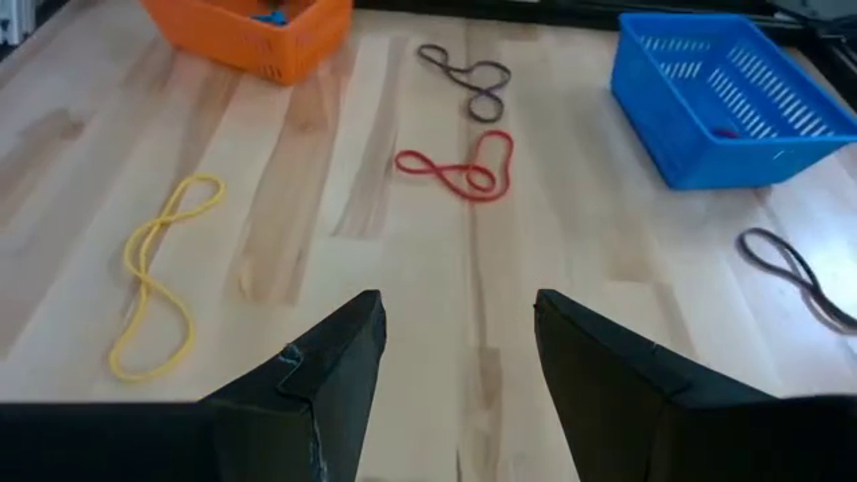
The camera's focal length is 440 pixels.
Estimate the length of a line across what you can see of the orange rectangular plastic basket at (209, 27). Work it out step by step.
True span ≈ 14.0 cm
Edges: (172, 42), (342, 42)
Span in the image = 342 - 172 = 170 px
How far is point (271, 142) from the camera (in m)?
0.311
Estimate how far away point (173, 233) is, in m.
0.259
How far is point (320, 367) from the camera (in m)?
0.067
